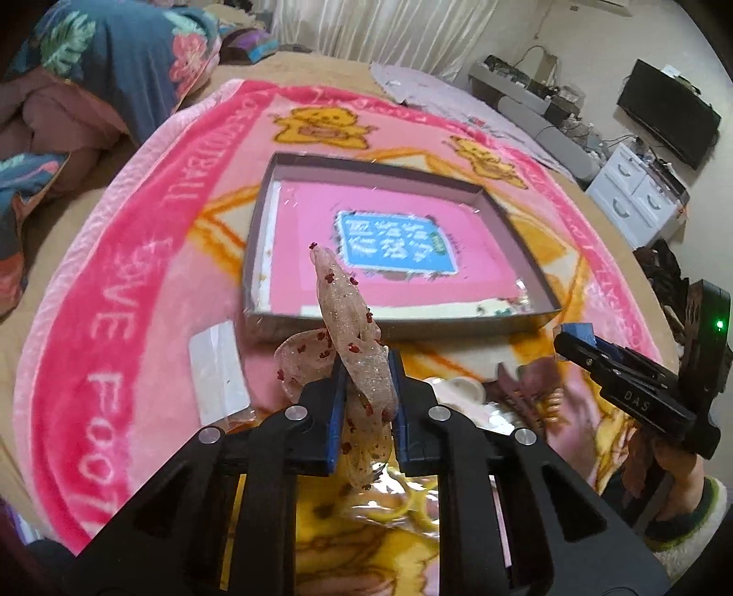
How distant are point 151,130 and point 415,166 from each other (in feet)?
1.43

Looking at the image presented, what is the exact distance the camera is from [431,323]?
0.20m

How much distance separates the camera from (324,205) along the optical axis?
1.010 ft

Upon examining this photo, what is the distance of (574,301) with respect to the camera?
0.34 metres

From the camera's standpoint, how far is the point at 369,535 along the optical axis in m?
0.13

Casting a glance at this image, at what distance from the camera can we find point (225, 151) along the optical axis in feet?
1.12

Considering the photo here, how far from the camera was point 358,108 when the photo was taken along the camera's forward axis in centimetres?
55.8

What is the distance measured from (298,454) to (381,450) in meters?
0.05

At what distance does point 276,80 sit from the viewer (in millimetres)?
666

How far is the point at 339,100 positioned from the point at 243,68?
581mm

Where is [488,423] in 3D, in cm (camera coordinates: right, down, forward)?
(8.5, 9.1, 16.7)

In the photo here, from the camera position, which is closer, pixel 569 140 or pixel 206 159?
pixel 206 159

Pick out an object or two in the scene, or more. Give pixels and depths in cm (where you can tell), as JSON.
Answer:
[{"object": "sheer glittery bow", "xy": [353, 330]}, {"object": "shallow grey box", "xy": [403, 328], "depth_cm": 20.2}]

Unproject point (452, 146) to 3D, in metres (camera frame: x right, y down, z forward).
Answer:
(0.196, -0.329, 0.557)

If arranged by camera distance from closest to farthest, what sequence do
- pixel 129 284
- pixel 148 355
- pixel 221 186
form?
pixel 148 355, pixel 129 284, pixel 221 186

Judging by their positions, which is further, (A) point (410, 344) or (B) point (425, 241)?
(B) point (425, 241)

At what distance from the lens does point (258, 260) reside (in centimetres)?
22.6

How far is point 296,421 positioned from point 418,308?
0.19 m
